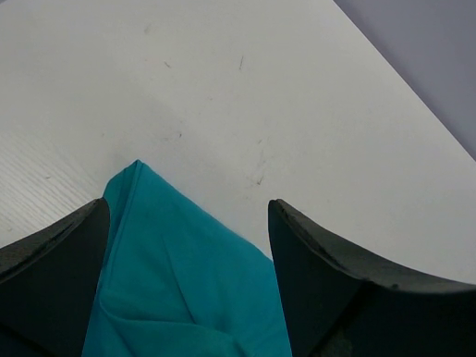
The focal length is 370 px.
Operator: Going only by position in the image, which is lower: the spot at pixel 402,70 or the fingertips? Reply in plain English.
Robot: The fingertips are lower in the image.
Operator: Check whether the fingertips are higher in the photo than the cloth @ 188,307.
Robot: Yes.
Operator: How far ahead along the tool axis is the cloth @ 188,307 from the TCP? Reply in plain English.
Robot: Along the gripper's pointing direction, the cloth @ 188,307 lies ahead of the fingertips by 16 millimetres.
